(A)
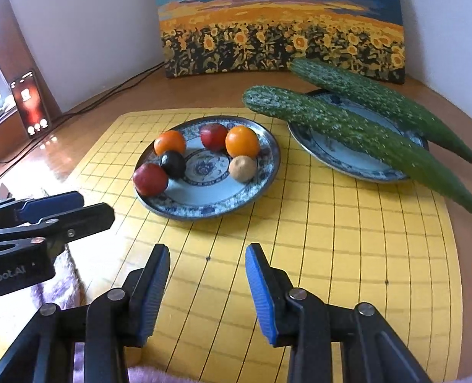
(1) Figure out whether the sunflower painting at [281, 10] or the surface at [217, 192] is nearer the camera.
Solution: surface at [217, 192]
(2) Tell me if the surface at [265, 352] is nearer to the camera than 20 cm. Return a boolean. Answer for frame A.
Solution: true
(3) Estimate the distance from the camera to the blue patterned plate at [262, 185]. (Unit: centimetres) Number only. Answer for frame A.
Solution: 20.1
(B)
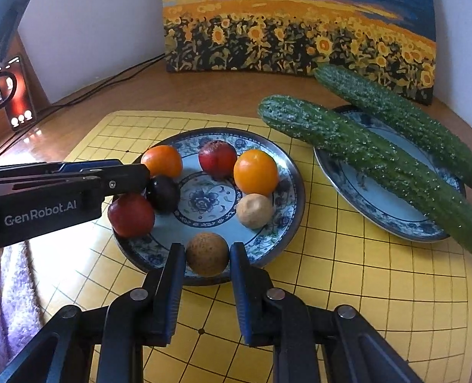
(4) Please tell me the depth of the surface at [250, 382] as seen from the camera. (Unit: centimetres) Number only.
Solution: 10.1
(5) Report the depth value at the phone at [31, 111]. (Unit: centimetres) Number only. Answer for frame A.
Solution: 36.2
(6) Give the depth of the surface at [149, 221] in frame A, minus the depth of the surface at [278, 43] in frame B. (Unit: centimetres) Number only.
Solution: -11.0
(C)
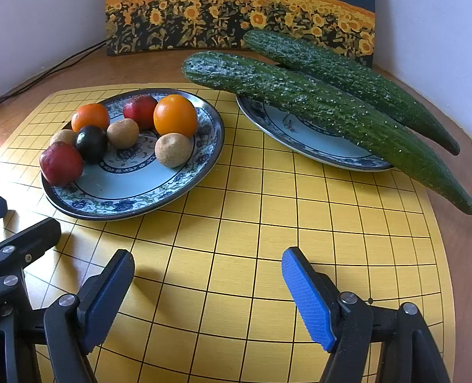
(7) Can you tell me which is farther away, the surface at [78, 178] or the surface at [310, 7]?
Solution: surface at [310, 7]
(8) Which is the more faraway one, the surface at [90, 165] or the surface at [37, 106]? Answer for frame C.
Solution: surface at [37, 106]
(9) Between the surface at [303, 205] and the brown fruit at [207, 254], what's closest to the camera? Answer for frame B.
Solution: brown fruit at [207, 254]
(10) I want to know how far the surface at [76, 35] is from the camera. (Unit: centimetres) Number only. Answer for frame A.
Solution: 35.3
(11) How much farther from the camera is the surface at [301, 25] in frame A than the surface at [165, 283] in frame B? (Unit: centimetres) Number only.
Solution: 24.9
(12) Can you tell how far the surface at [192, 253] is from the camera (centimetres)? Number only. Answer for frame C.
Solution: 12.4
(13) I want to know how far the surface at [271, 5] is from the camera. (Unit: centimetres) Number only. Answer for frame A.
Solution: 32.4
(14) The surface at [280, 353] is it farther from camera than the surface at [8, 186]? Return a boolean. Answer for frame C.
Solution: false
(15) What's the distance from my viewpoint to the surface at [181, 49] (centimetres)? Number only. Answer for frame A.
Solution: 40.0
